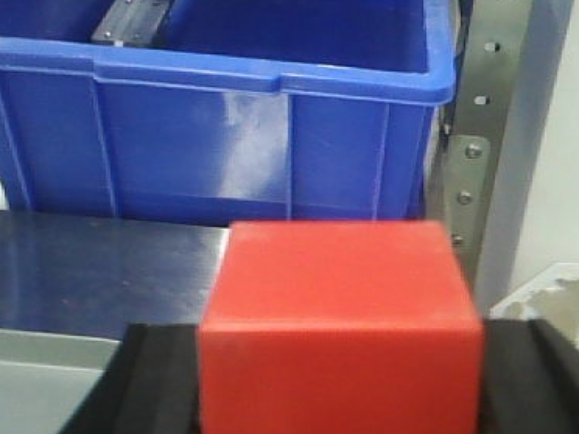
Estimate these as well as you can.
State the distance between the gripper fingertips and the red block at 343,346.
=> about 3.1 centimeters
